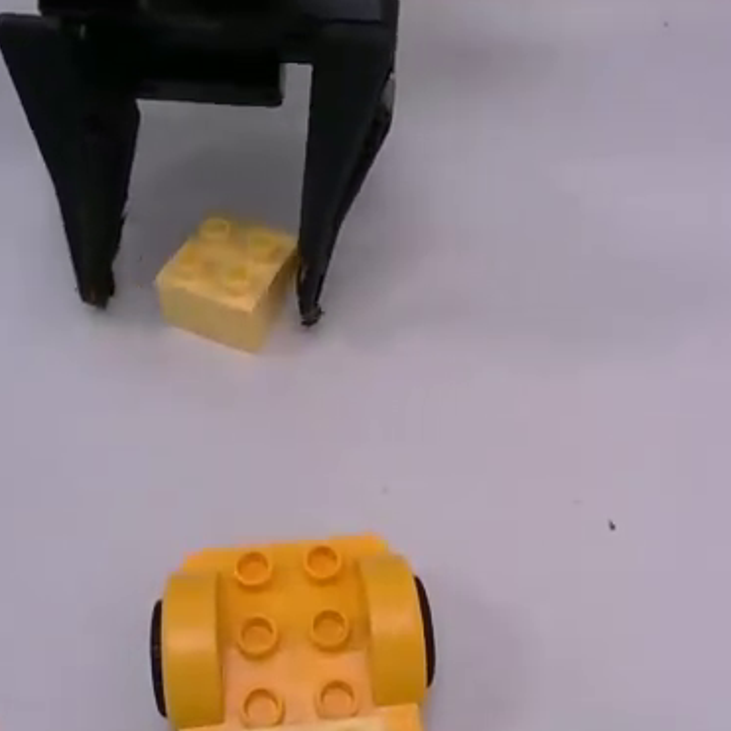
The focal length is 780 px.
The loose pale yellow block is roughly 3.6 cm across.
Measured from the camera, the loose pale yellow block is 23.1 cm away.
